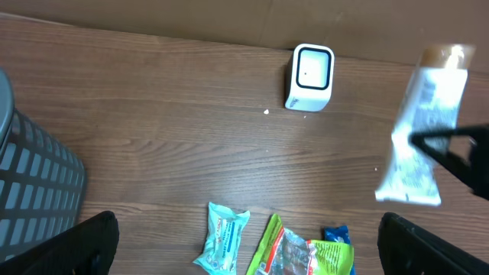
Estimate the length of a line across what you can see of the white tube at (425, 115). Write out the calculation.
Physical span ~ 19.4 cm
Edges: (407, 202), (441, 45)
Span in pixels = sqrt((441 - 407)**2 + (202 - 45)**2) = 161 px
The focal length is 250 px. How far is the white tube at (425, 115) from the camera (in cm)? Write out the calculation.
Distance from the camera = focal length * physical span / span in pixels = 250 * 19.4 / 161 = 30.1 cm
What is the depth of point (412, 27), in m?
0.532
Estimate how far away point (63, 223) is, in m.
0.367
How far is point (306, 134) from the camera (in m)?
0.552
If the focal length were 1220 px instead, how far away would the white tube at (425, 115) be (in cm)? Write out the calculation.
Distance from the camera = focal length * physical span / span in pixels = 1220 * 19.4 / 161 = 147.0 cm
